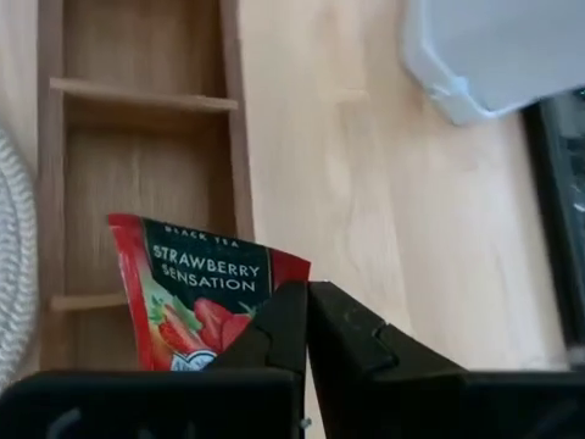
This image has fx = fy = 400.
Please compute the straight-line distance between the spot at <157, 212> and the spot at <98, 45>. Measure in inches. Digits only.
Answer:
3.4
What's the straight distance from the spot at <218, 120> over to the spot at <539, 120>? Measure in inches. Digits only.
Answer:
11.4
Is the spot at <539, 120> further back in the scene than the spot at <218, 120>?
Answer:
yes
Could you estimate how far the spot at <176, 83> is from the camera? Measure in inches. Digits only.
Answer:
7.8
